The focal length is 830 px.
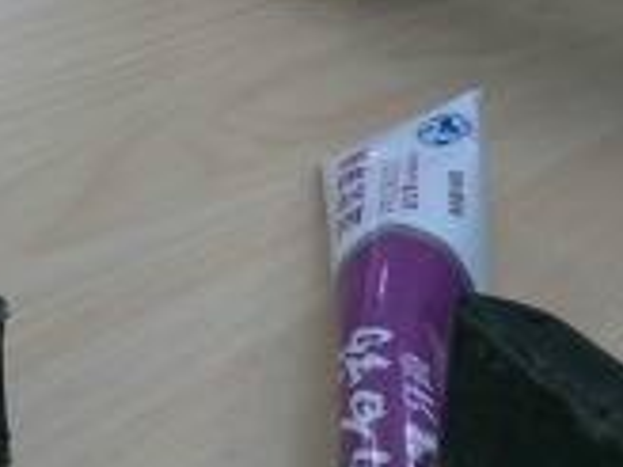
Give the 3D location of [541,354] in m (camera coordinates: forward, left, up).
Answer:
(0.088, -0.023, -0.012)

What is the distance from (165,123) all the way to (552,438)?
178 mm

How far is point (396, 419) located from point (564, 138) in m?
0.17

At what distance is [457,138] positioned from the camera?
0.20 metres

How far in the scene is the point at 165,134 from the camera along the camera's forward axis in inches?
9.24

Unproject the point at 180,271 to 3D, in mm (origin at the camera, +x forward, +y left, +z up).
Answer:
(193, 31, -9)

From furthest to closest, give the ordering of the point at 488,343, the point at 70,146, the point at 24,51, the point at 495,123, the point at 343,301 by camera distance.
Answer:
1. the point at 495,123
2. the point at 24,51
3. the point at 70,146
4. the point at 343,301
5. the point at 488,343

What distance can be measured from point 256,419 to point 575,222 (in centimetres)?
12.1

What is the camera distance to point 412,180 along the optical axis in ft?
0.62

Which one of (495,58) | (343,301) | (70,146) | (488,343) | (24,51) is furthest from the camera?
(495,58)

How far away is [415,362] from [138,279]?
0.07 meters

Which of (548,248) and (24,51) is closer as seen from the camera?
(548,248)

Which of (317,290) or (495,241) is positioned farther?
(495,241)

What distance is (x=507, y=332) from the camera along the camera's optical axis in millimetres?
93

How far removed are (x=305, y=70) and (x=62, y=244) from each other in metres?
0.12

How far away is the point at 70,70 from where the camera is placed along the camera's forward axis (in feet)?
0.82

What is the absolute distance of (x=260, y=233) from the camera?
0.690 feet

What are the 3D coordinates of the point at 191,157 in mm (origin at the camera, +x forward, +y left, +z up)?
(229, 34, 21)

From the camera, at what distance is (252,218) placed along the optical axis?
0.21 m

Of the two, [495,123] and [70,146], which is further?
[495,123]

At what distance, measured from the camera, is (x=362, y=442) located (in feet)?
0.43

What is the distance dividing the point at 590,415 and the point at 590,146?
21.5cm

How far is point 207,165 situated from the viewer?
22.8cm
